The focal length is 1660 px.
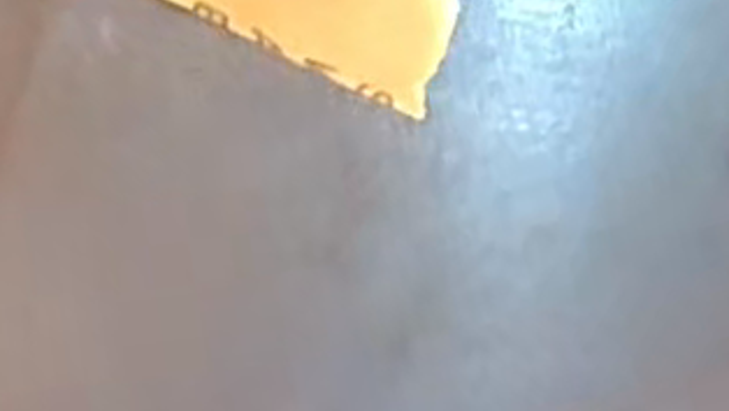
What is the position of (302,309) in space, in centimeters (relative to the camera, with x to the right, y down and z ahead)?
(-1.2, 2.1, 33.2)

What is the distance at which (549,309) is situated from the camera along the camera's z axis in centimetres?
33.8

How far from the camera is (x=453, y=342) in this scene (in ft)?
1.10

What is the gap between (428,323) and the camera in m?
0.34

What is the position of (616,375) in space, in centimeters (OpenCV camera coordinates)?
(5.0, 3.3, 33.6)

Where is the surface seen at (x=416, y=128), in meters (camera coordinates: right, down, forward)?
(0.011, -0.016, 0.341)

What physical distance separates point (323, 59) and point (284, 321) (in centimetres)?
5.4

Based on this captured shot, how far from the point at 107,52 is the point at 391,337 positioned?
82mm

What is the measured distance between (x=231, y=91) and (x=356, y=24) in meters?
0.03

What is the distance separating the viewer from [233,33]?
338mm

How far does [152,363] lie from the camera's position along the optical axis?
32.9 centimetres

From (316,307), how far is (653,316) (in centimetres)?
6.8

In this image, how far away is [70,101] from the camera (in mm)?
336

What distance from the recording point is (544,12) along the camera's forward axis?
34.8 centimetres

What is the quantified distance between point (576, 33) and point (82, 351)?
0.12m

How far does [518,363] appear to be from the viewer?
0.34 metres

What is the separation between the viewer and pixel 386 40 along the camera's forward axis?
1.120ft

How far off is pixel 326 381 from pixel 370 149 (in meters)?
0.05
